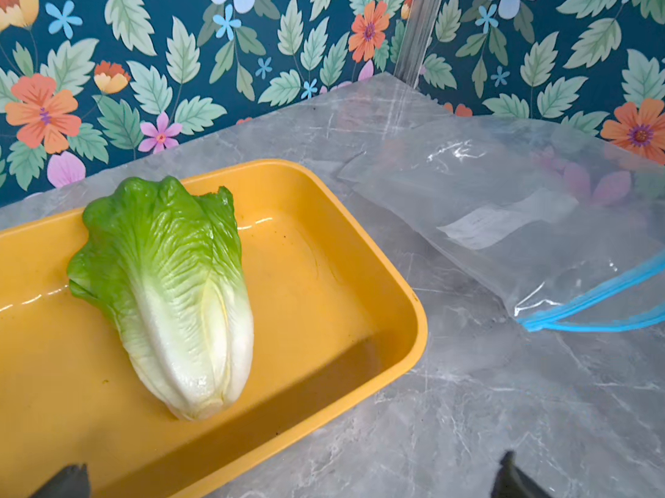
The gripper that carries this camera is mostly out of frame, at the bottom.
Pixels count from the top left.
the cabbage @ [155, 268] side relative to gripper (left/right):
left
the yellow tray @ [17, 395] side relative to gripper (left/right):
left
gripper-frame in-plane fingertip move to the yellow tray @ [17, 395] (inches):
8.7 left, then 6.0 down
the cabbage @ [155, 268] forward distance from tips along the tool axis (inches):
8.0
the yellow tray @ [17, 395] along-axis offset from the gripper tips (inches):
7.1
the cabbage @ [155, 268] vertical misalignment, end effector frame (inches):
2.3 down
